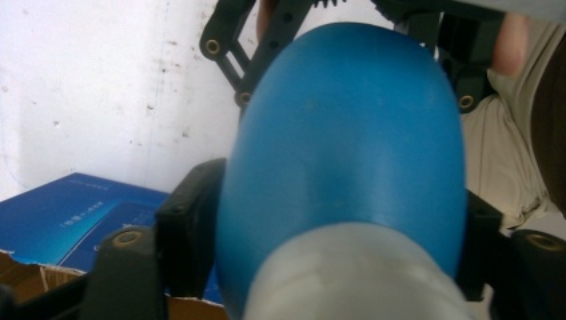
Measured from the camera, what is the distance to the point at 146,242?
0.073m

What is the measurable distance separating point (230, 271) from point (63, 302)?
39mm

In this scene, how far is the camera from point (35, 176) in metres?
0.365

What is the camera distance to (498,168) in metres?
0.444

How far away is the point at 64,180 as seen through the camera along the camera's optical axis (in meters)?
0.330

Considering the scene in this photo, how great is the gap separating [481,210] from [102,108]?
0.384 meters

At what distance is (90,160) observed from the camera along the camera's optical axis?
0.359m

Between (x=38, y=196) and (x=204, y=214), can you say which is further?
(x=38, y=196)

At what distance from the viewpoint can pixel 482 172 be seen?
45.2cm

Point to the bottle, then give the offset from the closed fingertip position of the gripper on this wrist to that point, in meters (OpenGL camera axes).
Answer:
(346,154), offset (0.005, 0.009, 0.045)

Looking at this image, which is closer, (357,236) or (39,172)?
(357,236)

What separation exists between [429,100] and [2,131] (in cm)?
46.9

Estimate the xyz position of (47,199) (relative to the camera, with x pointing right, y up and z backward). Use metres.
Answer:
(-0.236, -0.039, -0.286)

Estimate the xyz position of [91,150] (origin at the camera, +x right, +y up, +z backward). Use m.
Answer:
(-0.237, 0.013, -0.355)

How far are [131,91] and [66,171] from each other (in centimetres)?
13.8

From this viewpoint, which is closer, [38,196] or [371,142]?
[371,142]

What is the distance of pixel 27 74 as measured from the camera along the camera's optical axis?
1.091ft

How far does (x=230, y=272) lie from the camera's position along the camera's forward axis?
7.5 cm
